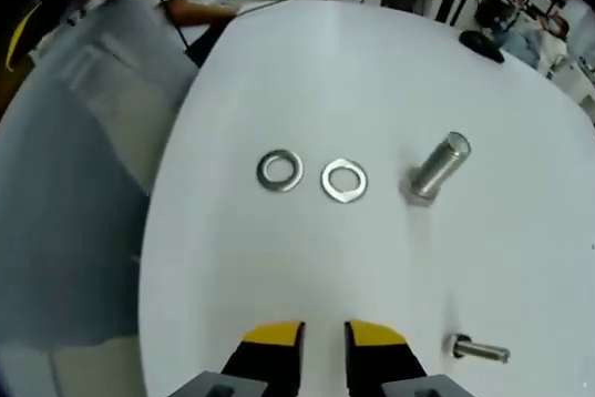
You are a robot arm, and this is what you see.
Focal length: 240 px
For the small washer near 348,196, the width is 3.5 cm.
